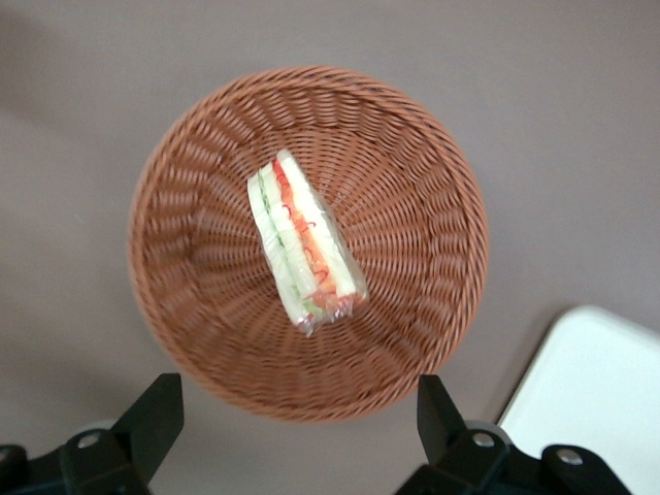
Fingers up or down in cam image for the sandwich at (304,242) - up
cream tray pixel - (598,402)
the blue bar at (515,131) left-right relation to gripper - blue bar not found
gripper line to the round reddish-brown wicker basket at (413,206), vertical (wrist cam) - up by 60 mm
